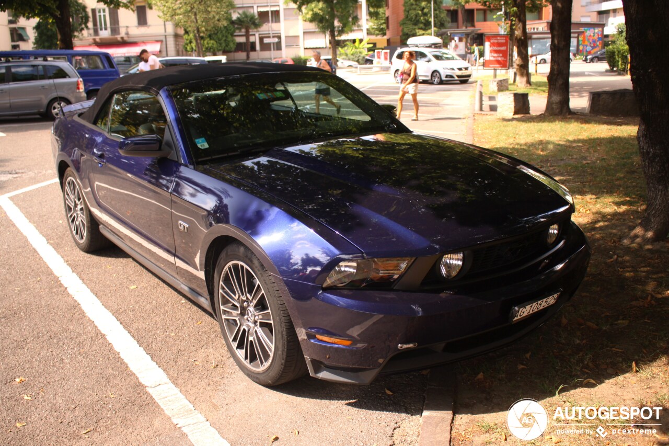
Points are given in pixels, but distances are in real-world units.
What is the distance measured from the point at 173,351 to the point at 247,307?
2.77 feet

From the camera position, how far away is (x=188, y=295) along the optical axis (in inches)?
156

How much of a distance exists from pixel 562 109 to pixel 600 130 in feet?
9.07

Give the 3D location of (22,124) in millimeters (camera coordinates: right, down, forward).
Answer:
(-8418, -2663, 16750)

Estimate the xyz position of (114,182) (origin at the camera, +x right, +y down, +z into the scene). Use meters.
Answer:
(-1.66, -0.30, 4.70)

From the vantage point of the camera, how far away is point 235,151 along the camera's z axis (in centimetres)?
401

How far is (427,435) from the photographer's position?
2.94 metres

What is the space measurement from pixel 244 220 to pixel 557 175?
5727 mm

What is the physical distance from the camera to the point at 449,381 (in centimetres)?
337

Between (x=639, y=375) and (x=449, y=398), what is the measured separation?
104 cm

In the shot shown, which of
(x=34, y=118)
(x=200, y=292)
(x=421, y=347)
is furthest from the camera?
(x=34, y=118)

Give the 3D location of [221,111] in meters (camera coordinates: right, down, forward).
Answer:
(-0.76, -0.75, 4.19)

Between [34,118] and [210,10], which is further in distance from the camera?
[210,10]

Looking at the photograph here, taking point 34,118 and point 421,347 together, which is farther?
point 34,118

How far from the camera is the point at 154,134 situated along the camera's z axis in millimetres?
4215

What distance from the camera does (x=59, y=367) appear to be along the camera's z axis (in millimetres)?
3770

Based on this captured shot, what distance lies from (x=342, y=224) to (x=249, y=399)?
1.13m

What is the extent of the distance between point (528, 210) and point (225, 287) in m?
1.72

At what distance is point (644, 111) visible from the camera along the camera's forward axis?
491 centimetres

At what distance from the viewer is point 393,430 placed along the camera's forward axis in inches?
120

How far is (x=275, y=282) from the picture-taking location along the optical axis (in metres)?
3.04

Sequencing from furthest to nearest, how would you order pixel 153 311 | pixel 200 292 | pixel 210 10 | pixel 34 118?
pixel 210 10 > pixel 34 118 > pixel 153 311 > pixel 200 292

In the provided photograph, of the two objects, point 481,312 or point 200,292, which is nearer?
point 481,312
